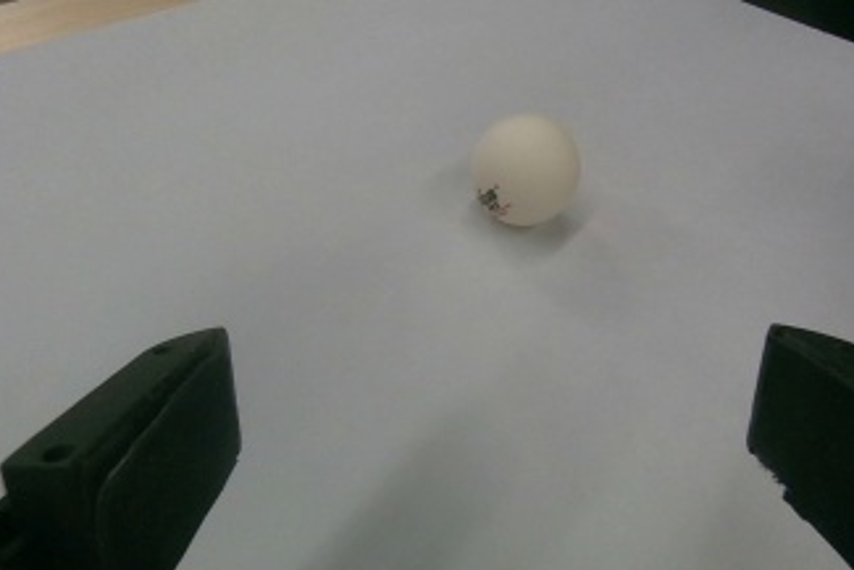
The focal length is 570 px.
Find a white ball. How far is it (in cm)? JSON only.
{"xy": [526, 153], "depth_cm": 19.3}
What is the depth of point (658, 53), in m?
0.321
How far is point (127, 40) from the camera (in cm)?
27.9
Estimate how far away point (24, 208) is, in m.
0.204
